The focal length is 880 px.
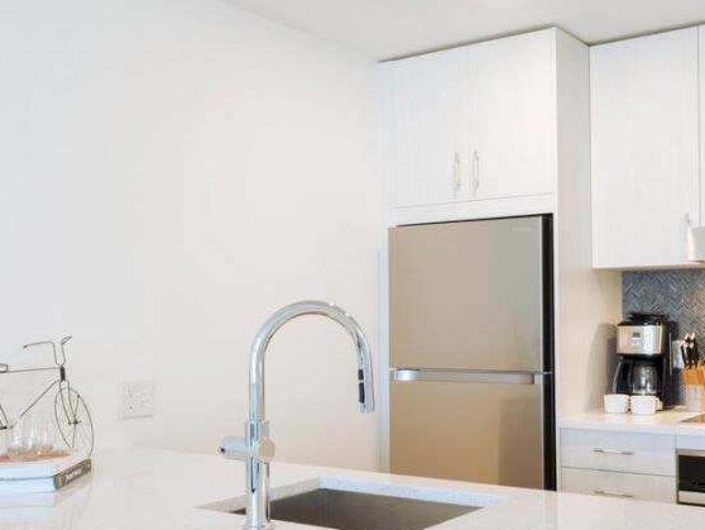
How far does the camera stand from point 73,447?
2.66 m

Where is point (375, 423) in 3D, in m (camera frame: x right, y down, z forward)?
(0.10, 0.68, 3.75)

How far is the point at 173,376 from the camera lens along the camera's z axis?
9.71 ft

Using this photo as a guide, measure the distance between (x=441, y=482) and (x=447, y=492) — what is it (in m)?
0.09

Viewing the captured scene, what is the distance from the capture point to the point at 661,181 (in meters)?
3.33

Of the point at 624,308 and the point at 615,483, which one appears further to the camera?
the point at 624,308

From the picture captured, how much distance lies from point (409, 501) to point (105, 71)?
1639 mm

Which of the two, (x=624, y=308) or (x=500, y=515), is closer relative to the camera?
(x=500, y=515)

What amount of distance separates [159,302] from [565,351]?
4.79ft

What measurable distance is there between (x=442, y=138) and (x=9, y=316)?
1.81 meters

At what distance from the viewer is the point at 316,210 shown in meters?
3.53

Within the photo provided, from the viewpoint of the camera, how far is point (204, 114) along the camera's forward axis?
3.13 m

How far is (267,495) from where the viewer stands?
167 cm

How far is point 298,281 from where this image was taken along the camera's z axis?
3420 millimetres

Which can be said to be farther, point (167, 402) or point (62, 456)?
point (167, 402)

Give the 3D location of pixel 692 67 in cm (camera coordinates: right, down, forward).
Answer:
(129, -75, 327)

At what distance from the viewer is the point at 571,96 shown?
11.2 ft

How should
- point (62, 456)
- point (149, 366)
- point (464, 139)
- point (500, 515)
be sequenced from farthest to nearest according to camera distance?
point (464, 139)
point (149, 366)
point (62, 456)
point (500, 515)

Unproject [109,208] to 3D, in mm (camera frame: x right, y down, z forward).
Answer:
(-723, -165, 2832)

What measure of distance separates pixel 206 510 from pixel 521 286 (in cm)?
172

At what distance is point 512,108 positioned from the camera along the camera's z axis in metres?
3.43

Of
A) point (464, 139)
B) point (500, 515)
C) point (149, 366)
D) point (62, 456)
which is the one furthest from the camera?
point (464, 139)

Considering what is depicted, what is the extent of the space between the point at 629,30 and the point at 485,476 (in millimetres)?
1802
